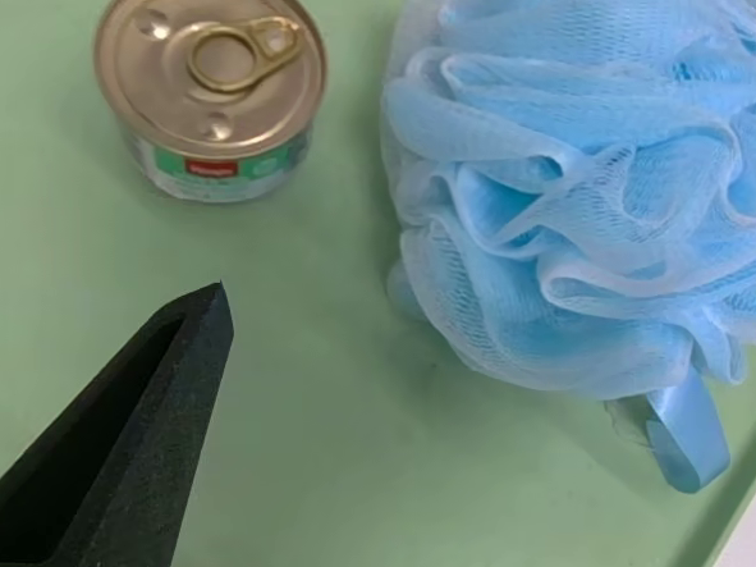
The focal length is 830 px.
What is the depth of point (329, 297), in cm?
26.6
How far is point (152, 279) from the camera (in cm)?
25.3
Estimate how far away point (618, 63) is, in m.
0.187
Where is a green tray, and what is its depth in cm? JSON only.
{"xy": [445, 556], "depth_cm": 25.2}
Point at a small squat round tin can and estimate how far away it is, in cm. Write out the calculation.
Location: (212, 69)
Endpoints: (122, 124), (317, 31)
Size in the image = √((317 - 122)² + (124 - 31)²) = 216 px
True size ≈ 6.4 cm
Depth = focal length · true size / size in the image = 830 · 6.4 / 216 = 24.6 cm
